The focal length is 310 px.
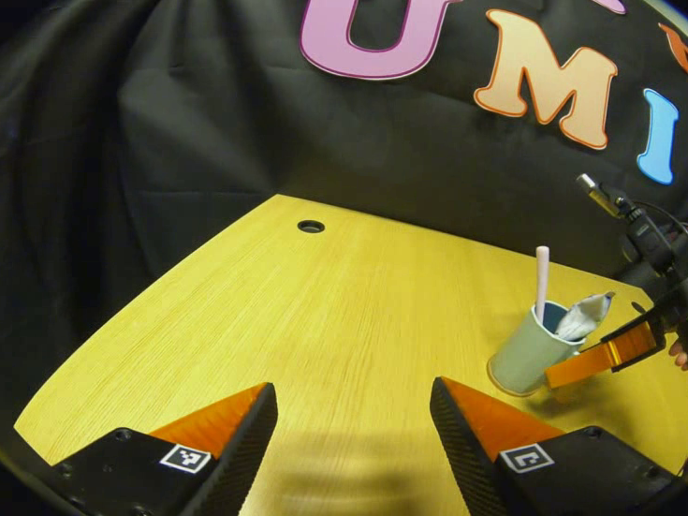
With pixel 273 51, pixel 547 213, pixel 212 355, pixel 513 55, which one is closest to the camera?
pixel 212 355

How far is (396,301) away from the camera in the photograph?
428mm

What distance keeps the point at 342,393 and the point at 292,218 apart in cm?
43.6

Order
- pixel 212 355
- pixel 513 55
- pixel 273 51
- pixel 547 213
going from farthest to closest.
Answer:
pixel 547 213, pixel 273 51, pixel 513 55, pixel 212 355

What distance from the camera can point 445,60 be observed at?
42.6 cm

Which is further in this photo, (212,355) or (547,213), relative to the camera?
(547,213)

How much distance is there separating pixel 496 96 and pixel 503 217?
0.989 ft

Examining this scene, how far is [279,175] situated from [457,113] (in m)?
0.420

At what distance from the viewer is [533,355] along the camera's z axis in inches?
10.17

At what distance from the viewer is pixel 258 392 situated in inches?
5.03

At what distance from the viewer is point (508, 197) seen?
564 mm

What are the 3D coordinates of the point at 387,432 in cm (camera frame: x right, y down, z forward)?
(4.0, 19.3, 24.4)

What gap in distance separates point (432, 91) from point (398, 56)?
0.103m

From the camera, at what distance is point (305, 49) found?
455mm

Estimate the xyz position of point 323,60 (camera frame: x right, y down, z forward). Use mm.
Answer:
(-46, -439, 467)

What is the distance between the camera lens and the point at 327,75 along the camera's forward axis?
493 mm

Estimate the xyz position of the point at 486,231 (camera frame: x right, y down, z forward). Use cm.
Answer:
(32.4, -6.9, 62.7)

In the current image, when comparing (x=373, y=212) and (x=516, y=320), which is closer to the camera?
(x=516, y=320)

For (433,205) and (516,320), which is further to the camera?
(433,205)

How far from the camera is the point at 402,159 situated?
0.580 meters

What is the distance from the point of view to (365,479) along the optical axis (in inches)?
7.73

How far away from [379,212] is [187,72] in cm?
57.4

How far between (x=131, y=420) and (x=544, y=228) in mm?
815
